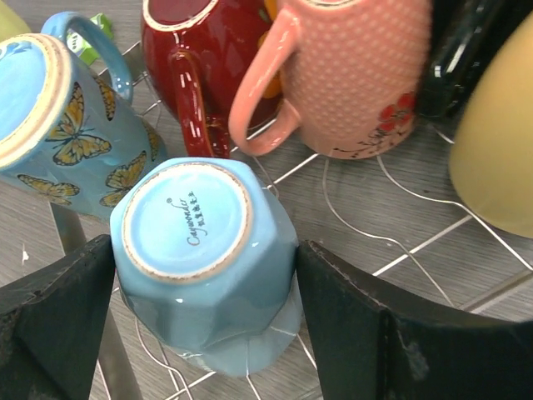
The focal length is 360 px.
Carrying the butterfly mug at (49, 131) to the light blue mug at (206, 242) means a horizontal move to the right in the frame.
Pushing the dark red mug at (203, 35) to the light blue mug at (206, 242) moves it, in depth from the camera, closer
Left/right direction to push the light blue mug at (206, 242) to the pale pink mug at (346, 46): right.
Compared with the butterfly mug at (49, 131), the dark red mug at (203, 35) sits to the right in the photo.
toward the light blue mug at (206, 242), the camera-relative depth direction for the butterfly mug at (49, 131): closer
